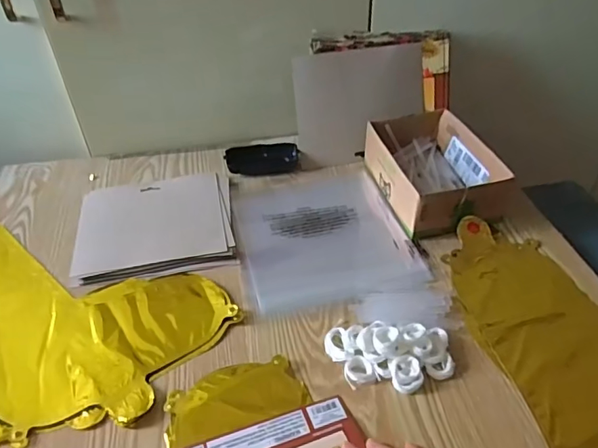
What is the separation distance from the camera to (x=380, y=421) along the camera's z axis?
458mm

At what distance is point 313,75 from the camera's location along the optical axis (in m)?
0.749

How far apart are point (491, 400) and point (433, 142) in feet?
1.329

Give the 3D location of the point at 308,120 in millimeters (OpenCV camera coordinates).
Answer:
(14, -157, 763)

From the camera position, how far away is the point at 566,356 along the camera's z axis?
1.672ft

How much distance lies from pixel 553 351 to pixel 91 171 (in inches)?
26.74

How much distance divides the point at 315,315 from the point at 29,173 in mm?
547

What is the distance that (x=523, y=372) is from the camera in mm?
498

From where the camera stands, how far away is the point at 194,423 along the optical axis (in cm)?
45.7

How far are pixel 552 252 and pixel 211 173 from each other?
0.474 metres

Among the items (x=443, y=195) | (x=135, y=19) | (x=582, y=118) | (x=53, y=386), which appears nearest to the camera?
(x=53, y=386)

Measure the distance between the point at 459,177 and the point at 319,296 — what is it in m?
0.290

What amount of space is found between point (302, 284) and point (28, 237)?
39.0 centimetres

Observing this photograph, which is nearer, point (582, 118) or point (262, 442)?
point (262, 442)

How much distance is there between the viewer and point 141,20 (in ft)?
2.374

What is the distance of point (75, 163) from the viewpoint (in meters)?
0.803

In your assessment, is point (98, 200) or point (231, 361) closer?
point (231, 361)

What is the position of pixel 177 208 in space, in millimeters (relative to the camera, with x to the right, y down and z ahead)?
(-173, -23, 697)

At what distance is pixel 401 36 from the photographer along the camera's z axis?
762 mm

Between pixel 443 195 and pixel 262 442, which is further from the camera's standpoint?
pixel 443 195

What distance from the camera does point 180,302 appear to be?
0.568 m

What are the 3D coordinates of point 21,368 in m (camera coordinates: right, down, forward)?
(-0.291, 0.151, 0.505)

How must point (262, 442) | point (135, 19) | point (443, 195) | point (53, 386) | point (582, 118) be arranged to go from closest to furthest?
1. point (262, 442)
2. point (53, 386)
3. point (443, 195)
4. point (135, 19)
5. point (582, 118)
